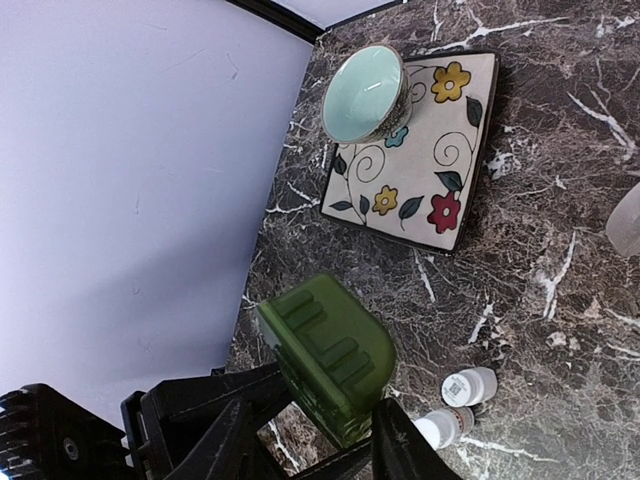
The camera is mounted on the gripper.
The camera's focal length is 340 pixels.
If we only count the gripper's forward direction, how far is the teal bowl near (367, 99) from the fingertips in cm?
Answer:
About 33.7 centimetres.
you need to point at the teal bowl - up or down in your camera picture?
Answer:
Up.
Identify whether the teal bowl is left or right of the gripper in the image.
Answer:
Right.
